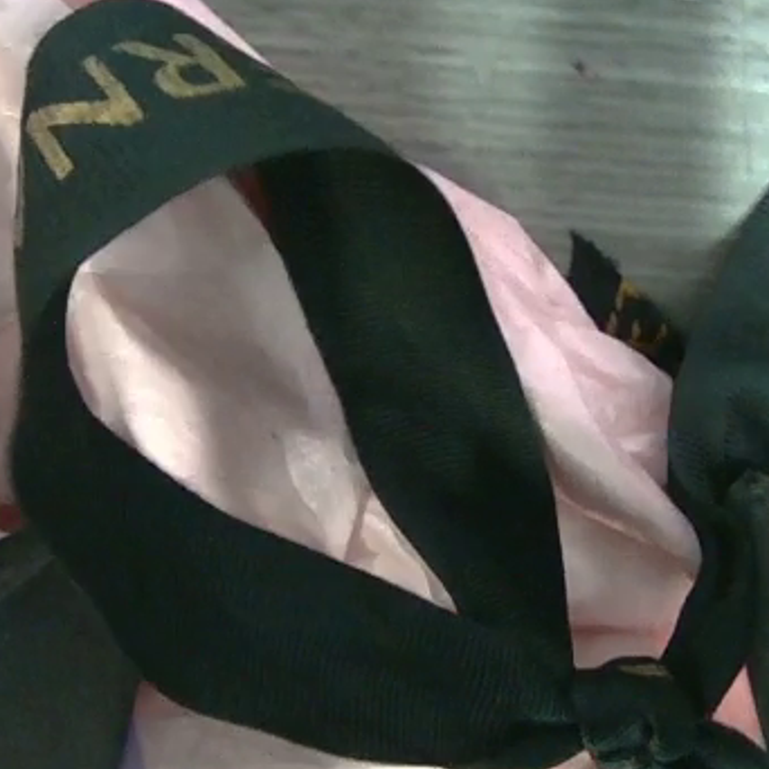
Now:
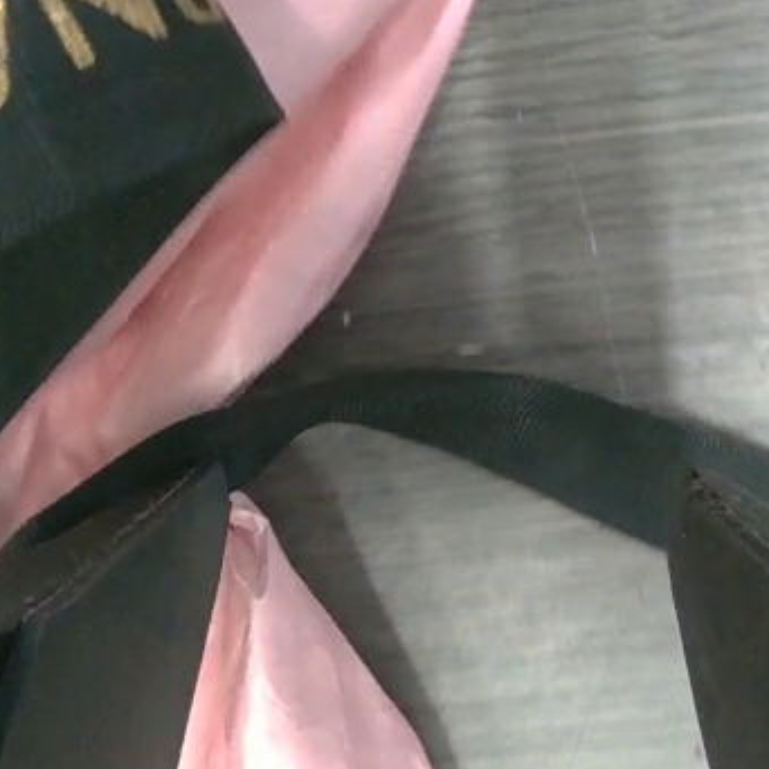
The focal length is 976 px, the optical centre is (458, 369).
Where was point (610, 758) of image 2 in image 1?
hidden
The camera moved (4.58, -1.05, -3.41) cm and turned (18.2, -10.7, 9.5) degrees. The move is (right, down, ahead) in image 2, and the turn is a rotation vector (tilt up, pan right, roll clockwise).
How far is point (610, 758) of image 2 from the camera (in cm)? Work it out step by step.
Match in image 1: hidden, so can't triangulate
Depth by eye ≈ 18.3 cm
